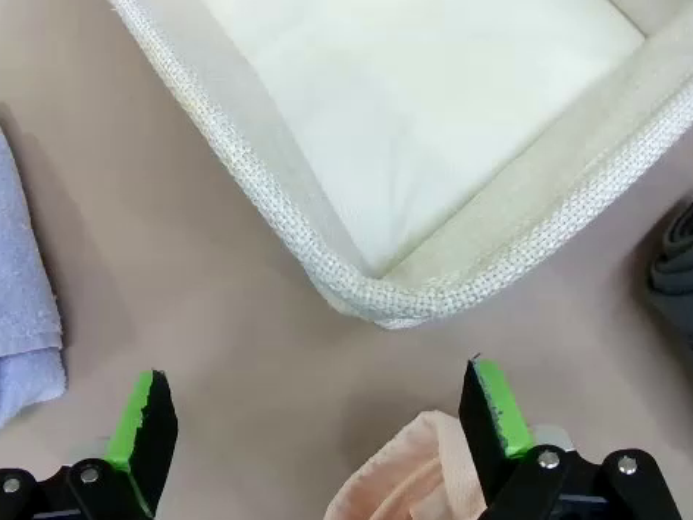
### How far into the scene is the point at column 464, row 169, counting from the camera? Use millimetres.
240

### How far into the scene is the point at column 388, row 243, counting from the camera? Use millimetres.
240

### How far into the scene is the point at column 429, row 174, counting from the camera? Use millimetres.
240

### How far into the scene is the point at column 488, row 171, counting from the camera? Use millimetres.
239

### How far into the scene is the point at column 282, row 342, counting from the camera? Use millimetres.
246

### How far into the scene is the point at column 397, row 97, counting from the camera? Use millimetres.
243

